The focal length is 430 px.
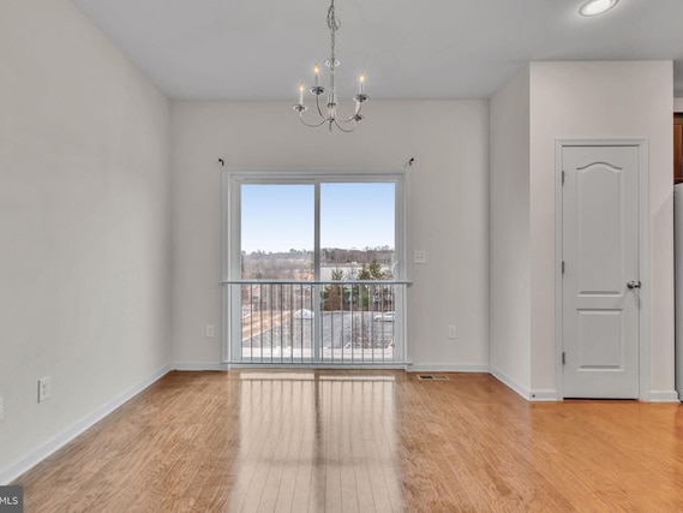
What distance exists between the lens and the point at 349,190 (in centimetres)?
442

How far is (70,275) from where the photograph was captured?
101 inches

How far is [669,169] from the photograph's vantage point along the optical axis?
11.6 feet

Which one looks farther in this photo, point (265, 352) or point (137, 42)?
point (265, 352)

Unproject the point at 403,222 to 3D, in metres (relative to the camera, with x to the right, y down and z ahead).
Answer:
(0.63, -0.34, 4.39)

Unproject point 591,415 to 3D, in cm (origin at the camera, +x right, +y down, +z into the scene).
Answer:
(179, 114, 317)

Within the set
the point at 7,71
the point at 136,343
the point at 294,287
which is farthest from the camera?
the point at 294,287

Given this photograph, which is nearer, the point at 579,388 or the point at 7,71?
the point at 7,71

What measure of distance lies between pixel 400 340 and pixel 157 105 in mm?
3273

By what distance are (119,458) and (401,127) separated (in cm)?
363

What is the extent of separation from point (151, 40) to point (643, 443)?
421cm

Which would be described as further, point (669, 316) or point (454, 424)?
point (669, 316)

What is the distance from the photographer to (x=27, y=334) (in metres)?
2.19

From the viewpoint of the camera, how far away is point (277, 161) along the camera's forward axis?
431cm

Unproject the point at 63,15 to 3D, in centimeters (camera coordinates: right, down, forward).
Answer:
(-167, -144, 250)

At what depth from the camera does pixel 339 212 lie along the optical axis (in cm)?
444

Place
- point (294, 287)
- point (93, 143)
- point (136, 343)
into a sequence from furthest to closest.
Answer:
point (294, 287)
point (136, 343)
point (93, 143)

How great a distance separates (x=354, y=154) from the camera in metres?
4.33

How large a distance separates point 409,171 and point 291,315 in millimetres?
1885

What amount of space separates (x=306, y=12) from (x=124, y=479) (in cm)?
289

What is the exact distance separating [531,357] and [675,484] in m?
1.37

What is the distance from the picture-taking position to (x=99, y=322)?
9.50ft

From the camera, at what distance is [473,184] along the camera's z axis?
171 inches
